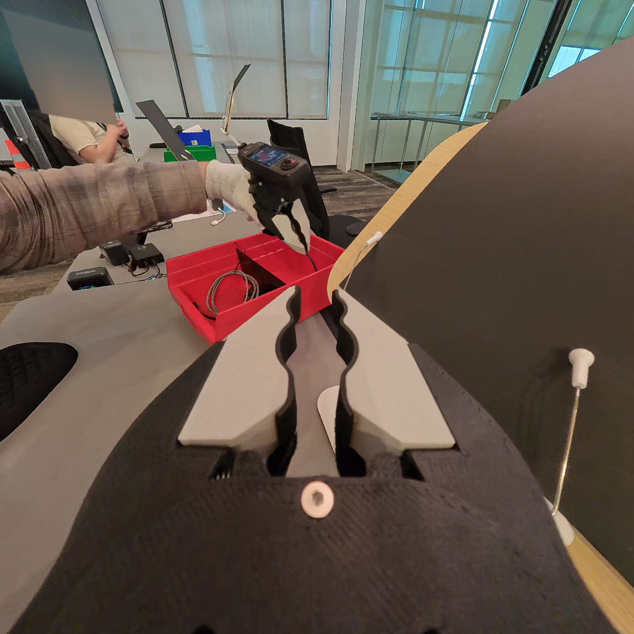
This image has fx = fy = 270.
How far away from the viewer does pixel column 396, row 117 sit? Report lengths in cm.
About 424.6 centimeters.
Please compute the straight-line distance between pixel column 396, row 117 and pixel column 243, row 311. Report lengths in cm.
About 518.2 centimeters.
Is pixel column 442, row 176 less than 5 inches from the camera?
No.
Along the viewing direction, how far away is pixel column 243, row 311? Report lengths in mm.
About 394 millimeters.
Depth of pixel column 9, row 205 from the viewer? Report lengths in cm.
About 35.7 centimeters.
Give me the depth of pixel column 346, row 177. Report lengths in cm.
About 457.5 centimeters.
